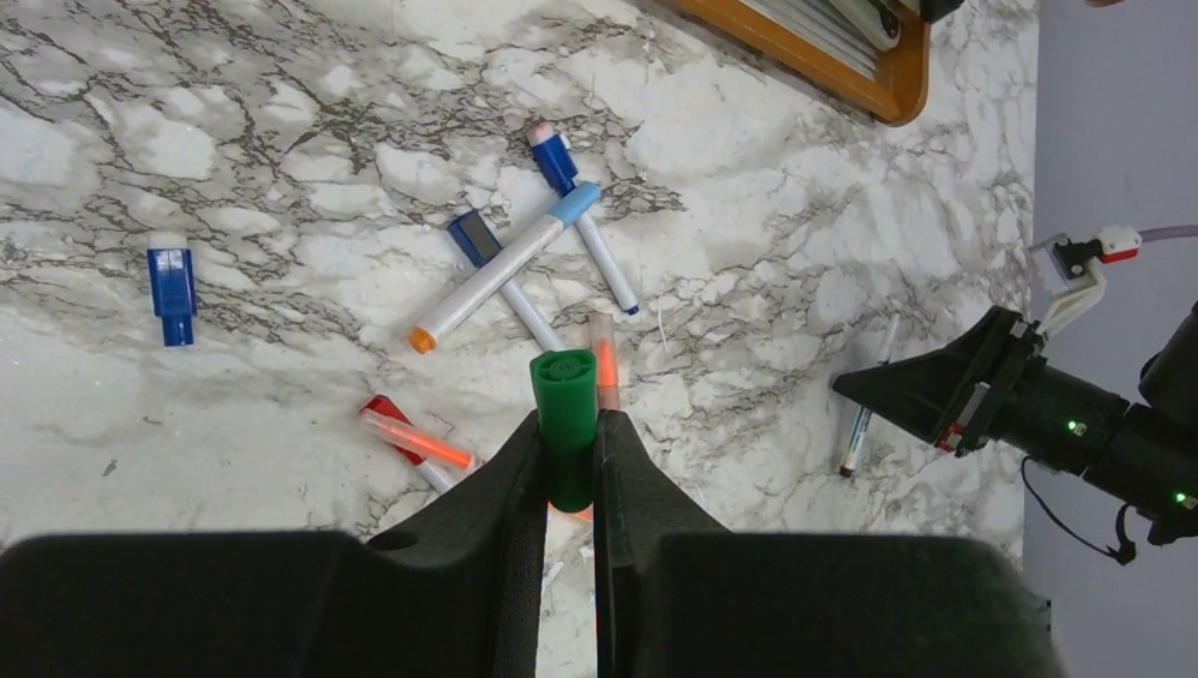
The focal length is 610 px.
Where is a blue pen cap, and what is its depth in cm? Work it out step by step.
Pixel: (168, 254)
Opposite edges: (167, 235), (179, 346)
Span in the image = sqrt((179 - 167)^2 + (346 - 235)^2) = 112 px
Real span: about 4.1 cm
Depth = focal length * real span / span in the image = 610 * 4.1 / 112 = 22.3 cm
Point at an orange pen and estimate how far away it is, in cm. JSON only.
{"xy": [601, 325], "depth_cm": 33.0}
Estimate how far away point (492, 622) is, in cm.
6.5
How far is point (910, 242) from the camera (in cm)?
53.6
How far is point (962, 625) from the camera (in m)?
0.031
